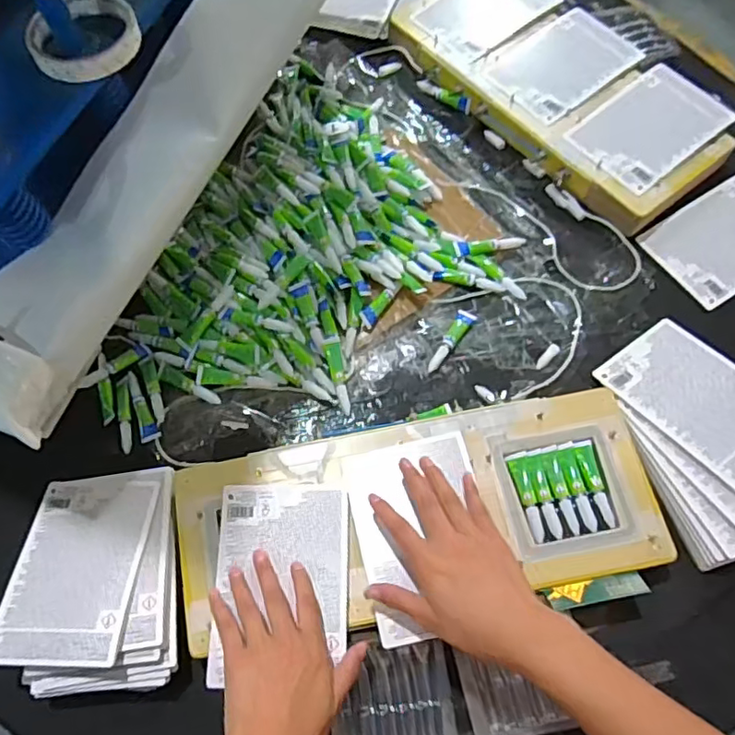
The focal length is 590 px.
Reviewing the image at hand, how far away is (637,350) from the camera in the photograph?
637 millimetres

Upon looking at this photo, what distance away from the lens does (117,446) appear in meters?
0.580

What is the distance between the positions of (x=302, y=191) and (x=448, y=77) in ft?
0.843

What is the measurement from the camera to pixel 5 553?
513mm

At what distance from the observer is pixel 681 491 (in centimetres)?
55.6

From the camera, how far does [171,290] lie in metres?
0.647

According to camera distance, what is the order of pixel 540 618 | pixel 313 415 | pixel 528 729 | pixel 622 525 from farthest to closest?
pixel 313 415, pixel 622 525, pixel 528 729, pixel 540 618

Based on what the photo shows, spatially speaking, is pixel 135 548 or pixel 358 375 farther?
pixel 358 375

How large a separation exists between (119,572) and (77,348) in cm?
19.5

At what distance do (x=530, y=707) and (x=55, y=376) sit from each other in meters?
0.478

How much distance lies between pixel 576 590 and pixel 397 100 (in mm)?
620

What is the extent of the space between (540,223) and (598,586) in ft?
1.347

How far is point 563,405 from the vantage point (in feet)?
1.882

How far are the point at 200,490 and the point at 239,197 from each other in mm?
353

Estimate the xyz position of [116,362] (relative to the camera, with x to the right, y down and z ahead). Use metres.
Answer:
(-0.269, -0.003, 0.615)

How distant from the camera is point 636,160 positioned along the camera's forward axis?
0.698 m

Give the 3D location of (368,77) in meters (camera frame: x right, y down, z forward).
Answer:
(-0.001, -0.383, 0.814)

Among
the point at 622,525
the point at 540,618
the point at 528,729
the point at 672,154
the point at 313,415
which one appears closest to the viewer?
the point at 540,618

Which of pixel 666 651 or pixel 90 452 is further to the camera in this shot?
pixel 90 452

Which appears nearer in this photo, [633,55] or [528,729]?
[528,729]

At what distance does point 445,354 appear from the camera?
0.633 m

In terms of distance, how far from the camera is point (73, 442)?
22.75 inches

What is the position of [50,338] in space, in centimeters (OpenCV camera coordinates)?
(-25.5, -2.2, 46.0)
